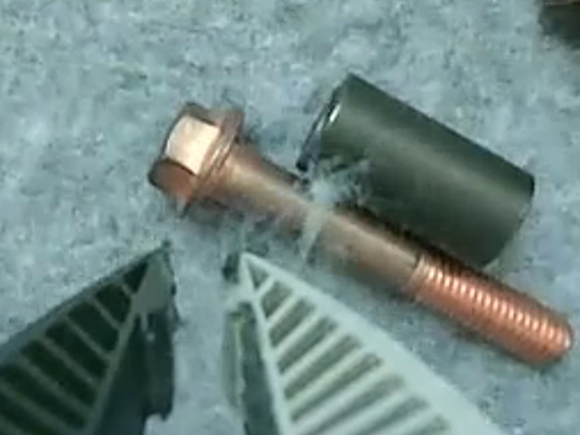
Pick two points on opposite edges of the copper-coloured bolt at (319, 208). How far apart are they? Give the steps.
Physical size: about 7.1 cm
Edges: (166, 141), (556, 313)
Apparent size = sqrt((556 - 166)^2 + (313 - 141)^2) = 426 px
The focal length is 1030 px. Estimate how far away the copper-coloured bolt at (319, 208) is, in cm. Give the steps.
Distance = focal length * physical size / apparent size = 1030 * 7.1 / 426 = 17.2 cm
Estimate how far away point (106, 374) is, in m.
0.110
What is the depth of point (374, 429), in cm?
9.8
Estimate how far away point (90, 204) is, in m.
0.180
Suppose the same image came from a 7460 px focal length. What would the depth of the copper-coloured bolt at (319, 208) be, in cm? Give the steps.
Distance = focal length * physical size / apparent size = 7460 * 7.1 / 426 = 124.3 cm
